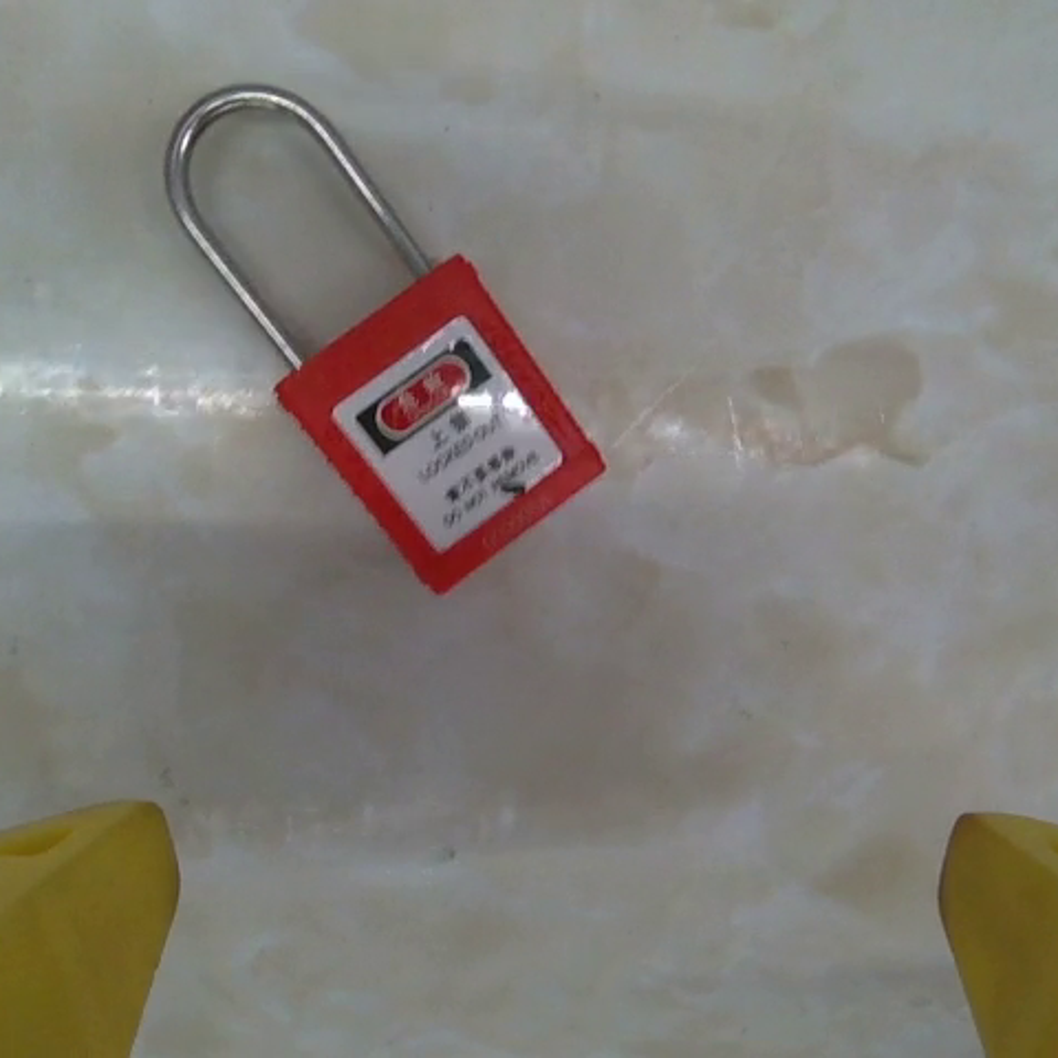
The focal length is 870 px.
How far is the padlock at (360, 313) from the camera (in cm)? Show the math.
Actual size ≈ 9.0 cm
Endpoints: (200, 102), (525, 531)
Size in pixels = sqrt((525 - 200)^2 + (531 - 102)^2) = 538 px
Distance from the camera = focal length * actual size / size in pixels = 870 * 9.0 / 538 = 14.6 cm
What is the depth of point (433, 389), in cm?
14.4
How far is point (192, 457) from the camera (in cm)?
15.6
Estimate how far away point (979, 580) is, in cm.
20.1
